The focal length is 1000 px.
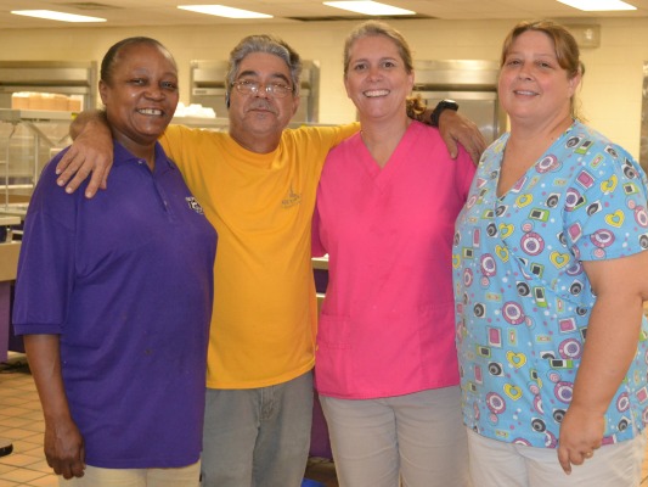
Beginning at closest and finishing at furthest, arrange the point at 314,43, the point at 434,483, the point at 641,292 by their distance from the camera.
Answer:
the point at 641,292
the point at 434,483
the point at 314,43

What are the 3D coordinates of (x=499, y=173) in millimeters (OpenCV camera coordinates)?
(376, -150, 2140)

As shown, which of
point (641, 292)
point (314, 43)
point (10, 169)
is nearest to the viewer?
point (641, 292)

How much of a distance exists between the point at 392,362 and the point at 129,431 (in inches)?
26.2

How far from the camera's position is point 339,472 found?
2.53 m

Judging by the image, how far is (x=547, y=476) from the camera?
2024mm

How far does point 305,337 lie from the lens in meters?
2.53

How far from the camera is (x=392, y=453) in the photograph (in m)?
2.48

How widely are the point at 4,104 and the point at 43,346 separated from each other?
42.6ft

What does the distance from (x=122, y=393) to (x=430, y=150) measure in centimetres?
97

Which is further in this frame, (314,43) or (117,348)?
(314,43)

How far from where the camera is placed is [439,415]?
2.42 meters

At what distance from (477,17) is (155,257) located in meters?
9.57

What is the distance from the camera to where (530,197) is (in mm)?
2001

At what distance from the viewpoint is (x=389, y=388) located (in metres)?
2.42

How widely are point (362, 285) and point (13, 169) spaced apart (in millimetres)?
6208

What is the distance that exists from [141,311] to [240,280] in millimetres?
378

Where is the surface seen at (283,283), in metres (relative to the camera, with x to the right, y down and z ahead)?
(-0.10, 0.10, 2.42)

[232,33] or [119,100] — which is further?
[232,33]

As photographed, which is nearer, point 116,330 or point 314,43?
point 116,330

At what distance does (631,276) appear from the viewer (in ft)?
6.28

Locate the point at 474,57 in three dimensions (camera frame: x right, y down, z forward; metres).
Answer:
(1.72, -2.12, 11.42)

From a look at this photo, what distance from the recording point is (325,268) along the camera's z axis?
4.03 metres
